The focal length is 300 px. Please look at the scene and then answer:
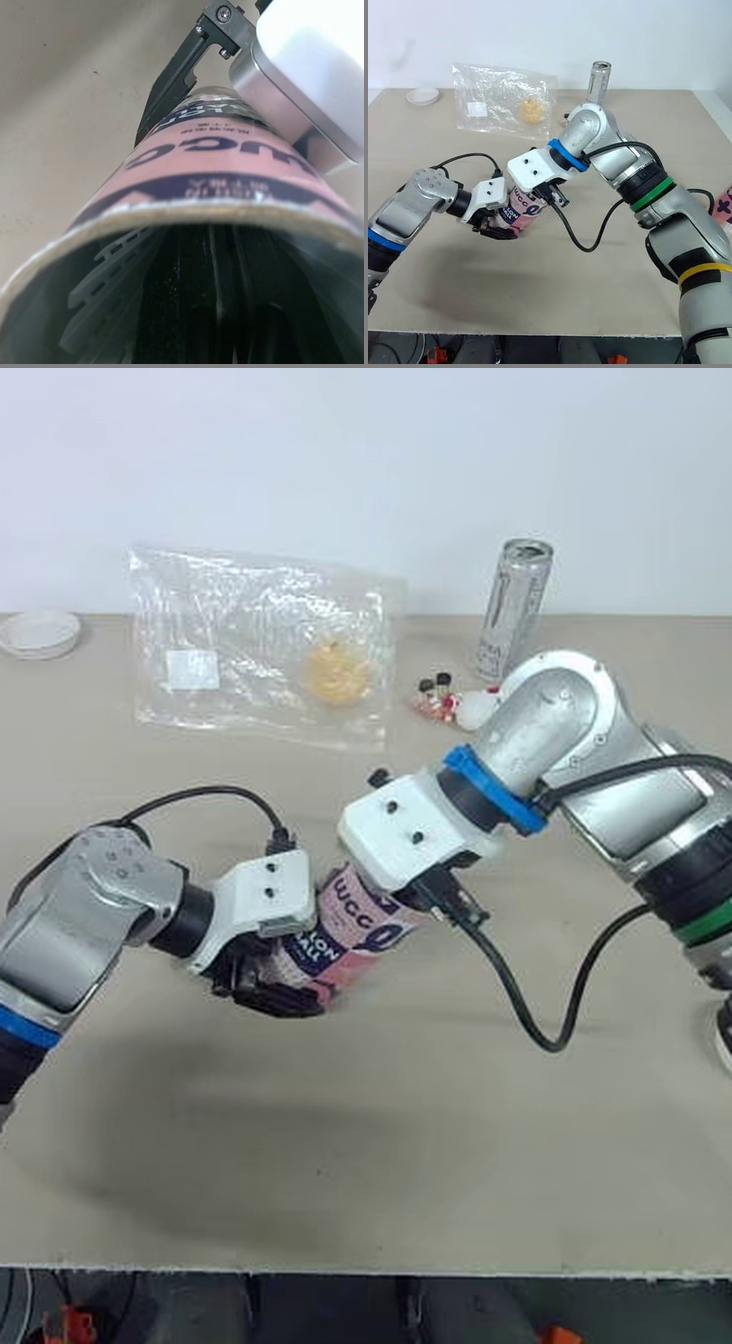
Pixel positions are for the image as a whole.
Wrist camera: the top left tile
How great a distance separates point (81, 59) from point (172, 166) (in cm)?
14.0

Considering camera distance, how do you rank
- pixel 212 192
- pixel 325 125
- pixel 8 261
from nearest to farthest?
pixel 212 192 → pixel 325 125 → pixel 8 261

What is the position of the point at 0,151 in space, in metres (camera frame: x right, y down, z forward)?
(-0.094, -0.016, 0.154)

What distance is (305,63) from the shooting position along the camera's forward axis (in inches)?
2.40

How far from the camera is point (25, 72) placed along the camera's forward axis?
0.159 m

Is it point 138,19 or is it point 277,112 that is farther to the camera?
point 138,19

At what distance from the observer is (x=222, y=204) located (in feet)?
0.135

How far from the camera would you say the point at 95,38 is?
17.0 centimetres

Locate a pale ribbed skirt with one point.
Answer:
[105, 282]

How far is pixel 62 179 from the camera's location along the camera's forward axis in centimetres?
16.2

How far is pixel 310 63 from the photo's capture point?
6.1 centimetres

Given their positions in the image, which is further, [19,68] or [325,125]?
[19,68]

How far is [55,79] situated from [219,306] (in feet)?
0.506

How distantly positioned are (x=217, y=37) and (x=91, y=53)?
8.8 centimetres

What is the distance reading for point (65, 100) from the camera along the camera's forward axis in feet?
0.538

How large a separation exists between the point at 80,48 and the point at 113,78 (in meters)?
0.024

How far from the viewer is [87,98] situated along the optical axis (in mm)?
167

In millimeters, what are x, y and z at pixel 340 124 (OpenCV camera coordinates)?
(34, -12, 63)
